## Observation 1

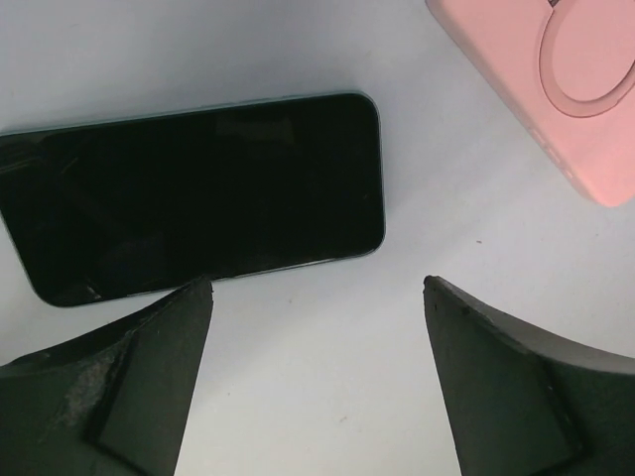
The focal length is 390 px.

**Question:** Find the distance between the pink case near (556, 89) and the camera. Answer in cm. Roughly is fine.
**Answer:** About 17 centimeters

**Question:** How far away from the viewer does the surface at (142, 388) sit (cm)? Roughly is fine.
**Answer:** About 9 centimeters

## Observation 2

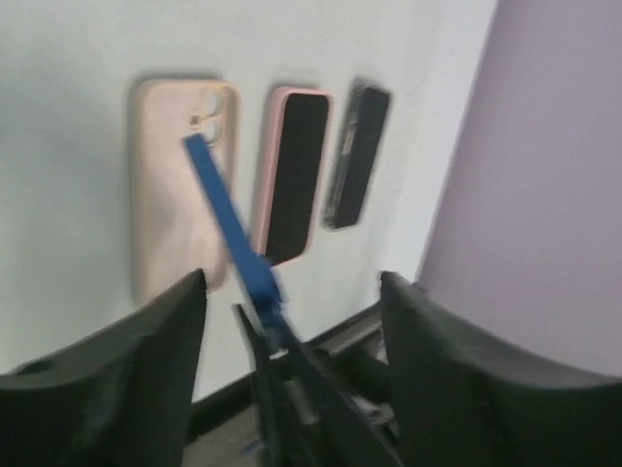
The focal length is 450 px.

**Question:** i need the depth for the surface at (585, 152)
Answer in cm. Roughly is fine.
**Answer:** About 74 centimeters

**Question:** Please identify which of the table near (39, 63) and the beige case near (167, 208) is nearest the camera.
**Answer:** The table

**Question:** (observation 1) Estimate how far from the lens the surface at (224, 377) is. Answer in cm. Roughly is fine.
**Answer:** About 19 centimeters

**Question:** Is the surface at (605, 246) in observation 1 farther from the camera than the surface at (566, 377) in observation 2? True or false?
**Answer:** True

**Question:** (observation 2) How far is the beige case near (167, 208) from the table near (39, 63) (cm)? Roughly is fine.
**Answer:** About 11 centimeters

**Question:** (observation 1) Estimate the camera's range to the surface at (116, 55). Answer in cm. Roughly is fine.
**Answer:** About 14 centimeters

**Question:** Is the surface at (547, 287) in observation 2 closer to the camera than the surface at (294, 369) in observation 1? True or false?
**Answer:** False

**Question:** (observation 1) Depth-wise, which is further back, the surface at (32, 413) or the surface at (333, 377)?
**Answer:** The surface at (333, 377)

